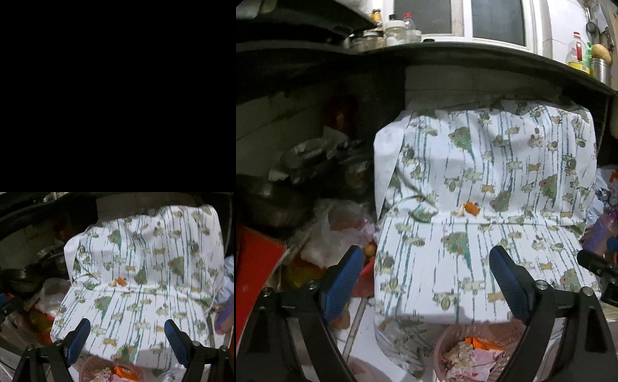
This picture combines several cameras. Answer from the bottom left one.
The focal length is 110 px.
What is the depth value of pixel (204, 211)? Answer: 21.8 centimeters
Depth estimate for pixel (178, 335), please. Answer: 7.6 centimeters
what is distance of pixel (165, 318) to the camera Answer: 32.5 centimeters
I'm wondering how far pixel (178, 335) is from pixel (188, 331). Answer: 27.3 centimeters
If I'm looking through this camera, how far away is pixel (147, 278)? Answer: 43.9 centimeters
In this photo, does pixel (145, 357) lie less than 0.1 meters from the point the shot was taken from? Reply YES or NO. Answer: NO
